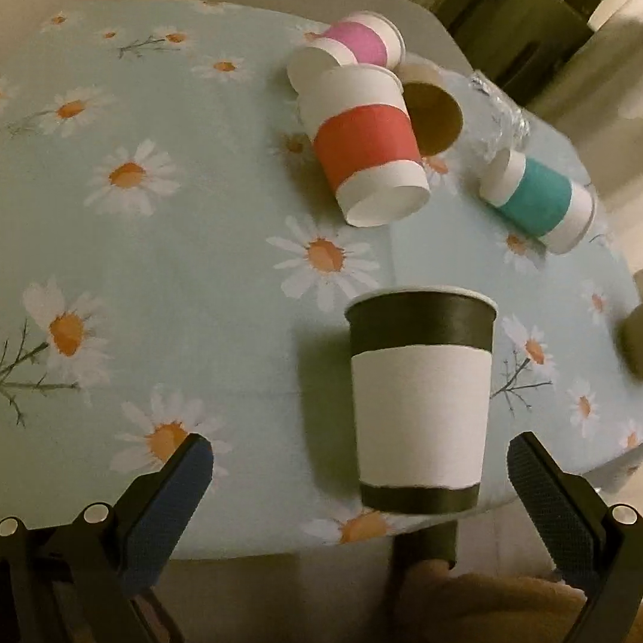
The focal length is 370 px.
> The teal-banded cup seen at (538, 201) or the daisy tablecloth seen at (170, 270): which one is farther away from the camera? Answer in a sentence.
Depth comparison of the teal-banded cup seen at (538, 201) and the daisy tablecloth seen at (170, 270): the farther is the teal-banded cup.
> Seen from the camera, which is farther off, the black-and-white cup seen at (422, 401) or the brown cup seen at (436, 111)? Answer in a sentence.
Of the black-and-white cup seen at (422, 401) and the brown cup seen at (436, 111), the more distant from the viewpoint is the brown cup.
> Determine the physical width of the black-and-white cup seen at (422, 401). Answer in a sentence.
The black-and-white cup seen at (422, 401) is approximately 5.8 cm in width.
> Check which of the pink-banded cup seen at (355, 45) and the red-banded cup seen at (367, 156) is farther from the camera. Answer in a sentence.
Comparing the red-banded cup seen at (367, 156) and the pink-banded cup seen at (355, 45), the more distant object is the pink-banded cup.
